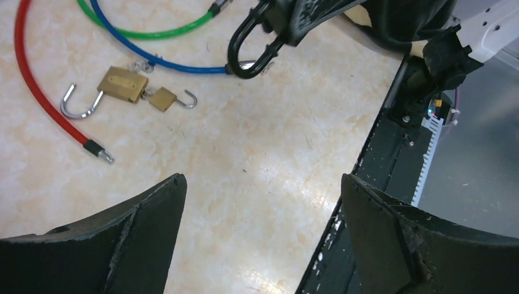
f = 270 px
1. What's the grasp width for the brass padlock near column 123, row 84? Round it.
7 cm
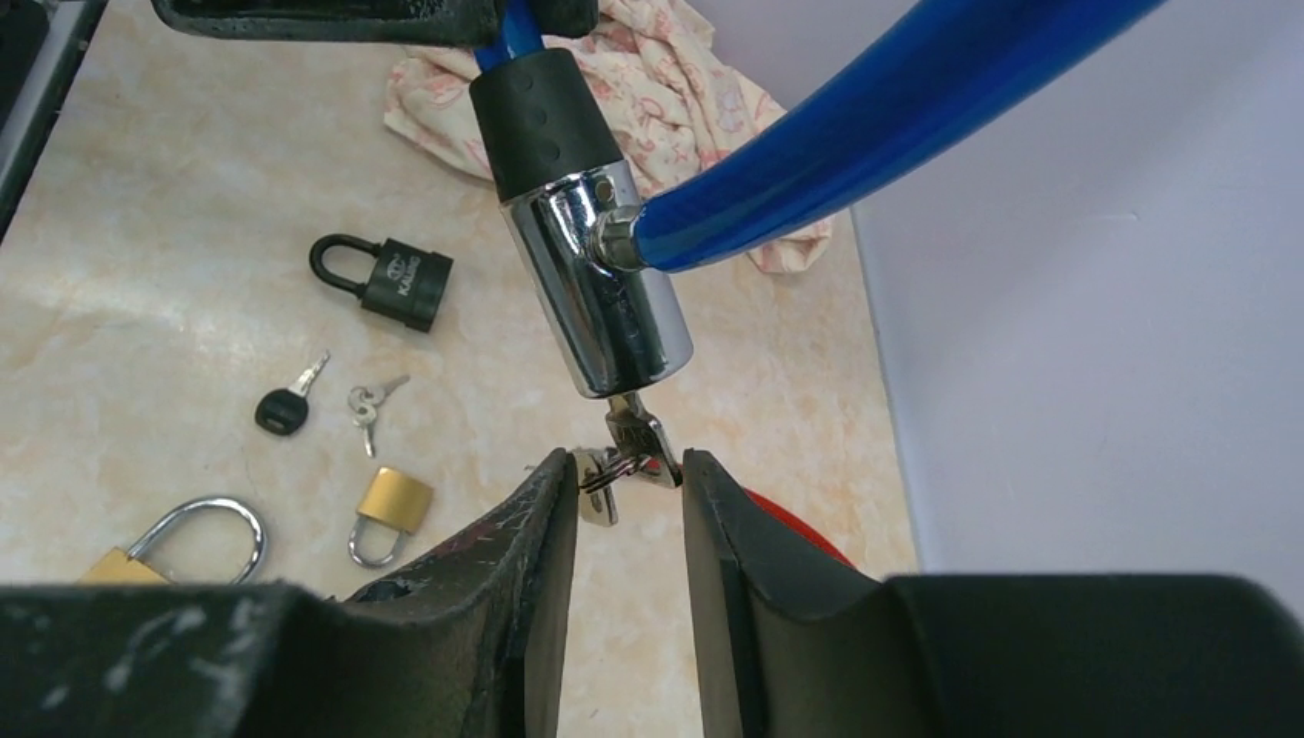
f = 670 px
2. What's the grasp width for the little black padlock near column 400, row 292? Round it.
5 cm
